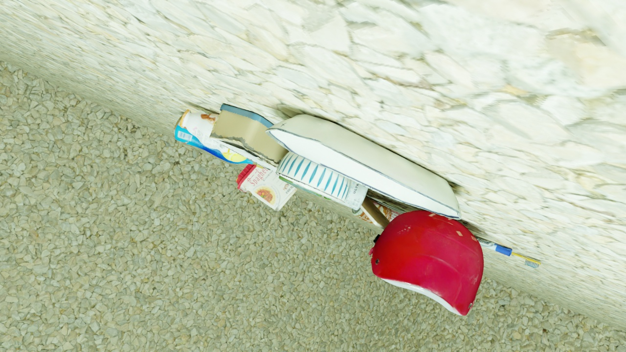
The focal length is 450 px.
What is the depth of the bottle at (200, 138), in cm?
103.4
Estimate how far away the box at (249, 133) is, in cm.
71.9
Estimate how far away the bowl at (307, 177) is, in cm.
68.3
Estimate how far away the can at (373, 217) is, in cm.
113.4
